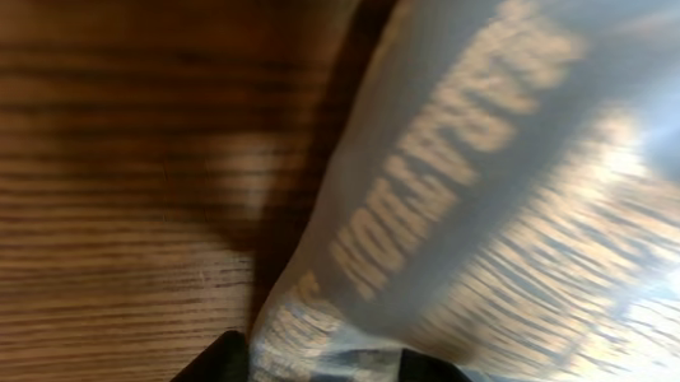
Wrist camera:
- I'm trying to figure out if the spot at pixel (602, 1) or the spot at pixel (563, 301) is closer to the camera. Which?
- The spot at pixel (602, 1)
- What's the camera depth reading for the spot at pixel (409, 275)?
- 110 millimeters
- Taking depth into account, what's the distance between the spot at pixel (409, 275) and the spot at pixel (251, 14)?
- 73 millimeters
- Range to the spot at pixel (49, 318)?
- 112 millimeters
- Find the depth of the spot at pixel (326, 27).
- 88 millimeters
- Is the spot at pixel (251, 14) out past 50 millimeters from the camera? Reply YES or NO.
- YES
